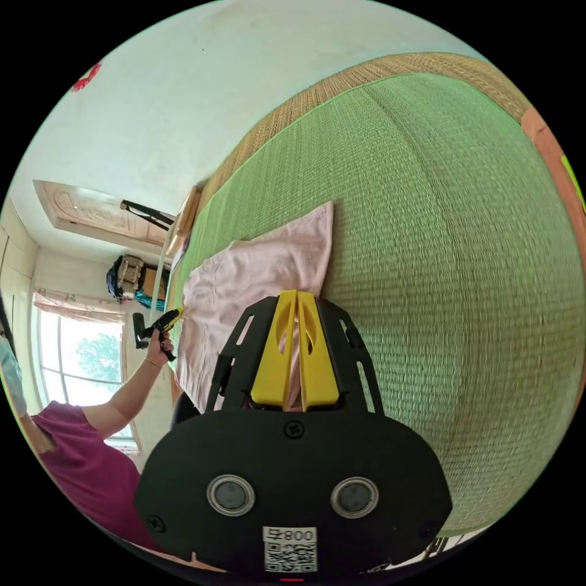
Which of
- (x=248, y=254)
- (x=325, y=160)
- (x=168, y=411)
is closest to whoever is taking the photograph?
(x=325, y=160)

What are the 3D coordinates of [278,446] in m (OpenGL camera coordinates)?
(-0.005, -0.045, -0.041)

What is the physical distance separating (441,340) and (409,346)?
3.3 centimetres

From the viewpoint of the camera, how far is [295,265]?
10.24 inches

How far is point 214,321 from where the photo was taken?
0.432 m

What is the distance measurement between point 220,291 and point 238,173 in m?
0.517

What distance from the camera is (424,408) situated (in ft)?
0.384

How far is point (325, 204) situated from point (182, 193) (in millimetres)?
1445

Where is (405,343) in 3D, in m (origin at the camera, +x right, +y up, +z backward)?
(0.111, -0.045, -0.148)

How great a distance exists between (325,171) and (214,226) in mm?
533

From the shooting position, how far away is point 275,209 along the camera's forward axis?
1.145ft

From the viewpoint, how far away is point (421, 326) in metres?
0.140

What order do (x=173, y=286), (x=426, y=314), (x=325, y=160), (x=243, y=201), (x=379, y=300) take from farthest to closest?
(x=173, y=286)
(x=243, y=201)
(x=325, y=160)
(x=379, y=300)
(x=426, y=314)

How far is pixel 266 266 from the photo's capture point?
307 mm

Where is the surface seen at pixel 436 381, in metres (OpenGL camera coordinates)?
(0.134, -0.079, -0.117)

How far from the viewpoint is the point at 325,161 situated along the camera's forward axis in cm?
26.7

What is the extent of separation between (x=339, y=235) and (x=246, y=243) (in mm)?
243

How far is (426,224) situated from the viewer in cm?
14.6

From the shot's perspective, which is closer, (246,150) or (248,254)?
(248,254)

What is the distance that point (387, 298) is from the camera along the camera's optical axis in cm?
16.8

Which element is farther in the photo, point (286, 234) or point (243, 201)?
point (243, 201)

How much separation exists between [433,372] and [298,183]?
0.387m

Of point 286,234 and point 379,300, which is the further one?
point 286,234
